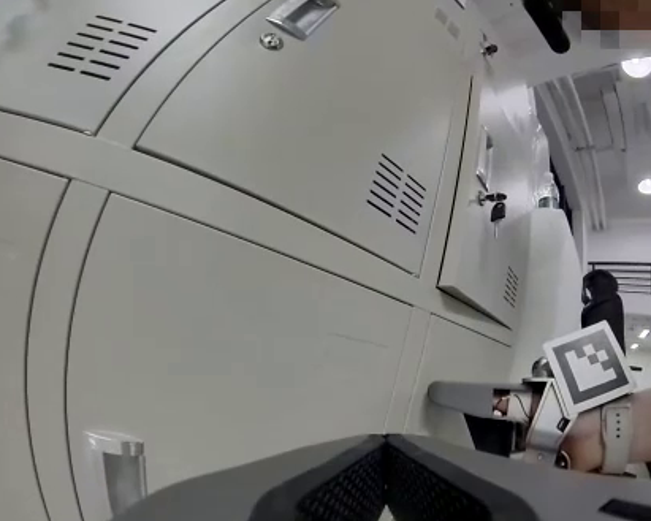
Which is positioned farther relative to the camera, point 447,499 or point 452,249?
point 452,249

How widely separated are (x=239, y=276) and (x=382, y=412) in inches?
7.14

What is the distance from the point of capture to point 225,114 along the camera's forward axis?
0.171 meters

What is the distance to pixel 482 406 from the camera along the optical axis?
15.6cm

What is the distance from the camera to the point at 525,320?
37.8 cm

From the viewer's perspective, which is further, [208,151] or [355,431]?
[355,431]

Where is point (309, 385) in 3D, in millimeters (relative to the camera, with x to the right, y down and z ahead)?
(-16, 97, 175)

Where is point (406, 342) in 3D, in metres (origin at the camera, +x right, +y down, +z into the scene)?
(0.081, 0.083, 0.223)

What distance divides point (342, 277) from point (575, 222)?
21.686 feet

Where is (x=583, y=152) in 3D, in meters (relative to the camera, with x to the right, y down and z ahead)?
(4.522, -2.387, 2.824)

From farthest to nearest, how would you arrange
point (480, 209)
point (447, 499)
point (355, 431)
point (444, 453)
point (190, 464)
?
1. point (480, 209)
2. point (355, 431)
3. point (190, 464)
4. point (444, 453)
5. point (447, 499)

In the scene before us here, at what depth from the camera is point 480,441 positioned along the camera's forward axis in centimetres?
16.9

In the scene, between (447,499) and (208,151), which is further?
(208,151)

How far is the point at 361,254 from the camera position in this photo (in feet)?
0.689

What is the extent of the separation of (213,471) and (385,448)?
0.461ft

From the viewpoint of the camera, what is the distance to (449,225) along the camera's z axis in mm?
273

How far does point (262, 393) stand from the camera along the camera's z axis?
0.521ft

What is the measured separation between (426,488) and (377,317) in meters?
0.161

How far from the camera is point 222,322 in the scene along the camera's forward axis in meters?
0.156

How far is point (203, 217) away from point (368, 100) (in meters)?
0.194

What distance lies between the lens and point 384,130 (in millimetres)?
237

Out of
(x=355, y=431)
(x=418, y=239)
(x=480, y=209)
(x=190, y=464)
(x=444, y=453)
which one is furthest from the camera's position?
(x=480, y=209)

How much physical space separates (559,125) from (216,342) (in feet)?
17.334
